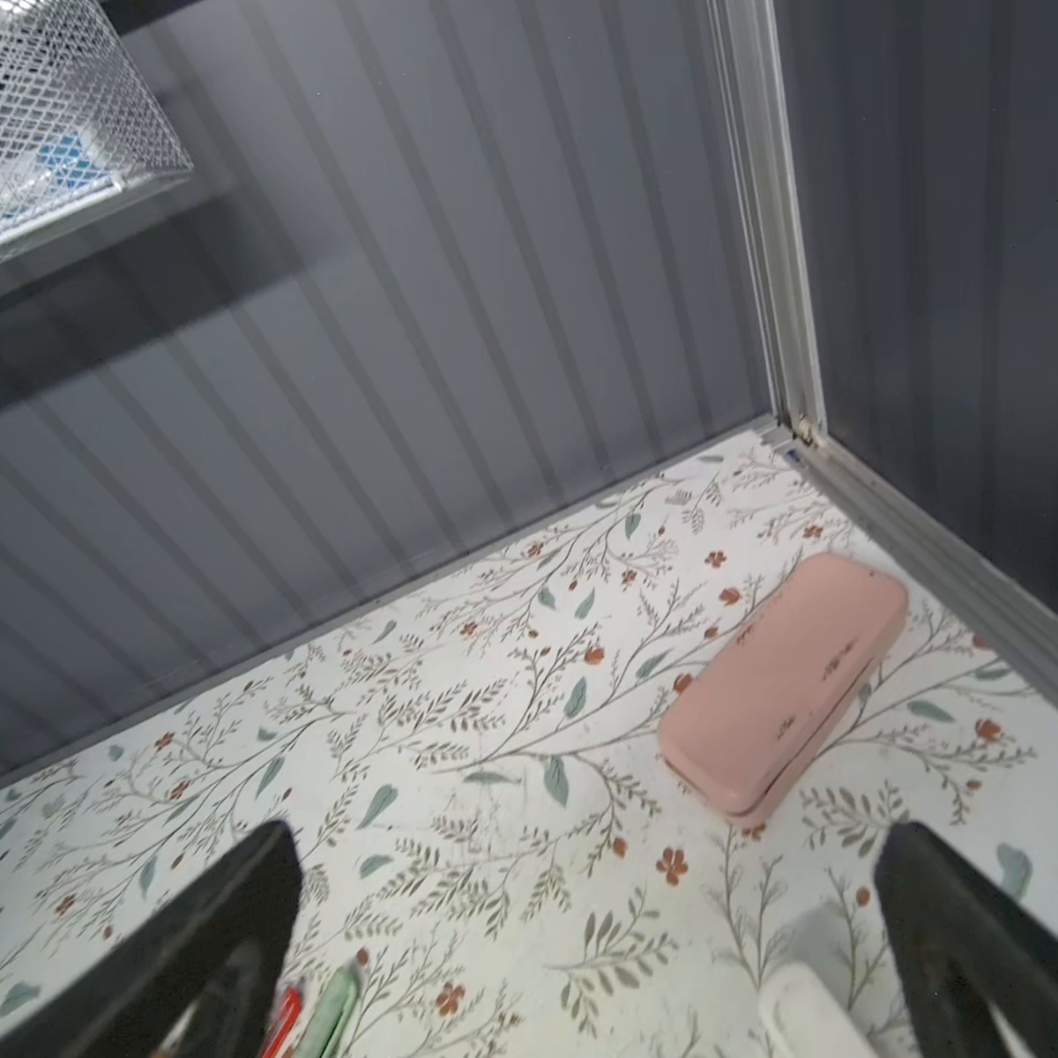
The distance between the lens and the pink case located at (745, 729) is 316 mm.
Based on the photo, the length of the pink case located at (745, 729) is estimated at 163 mm.
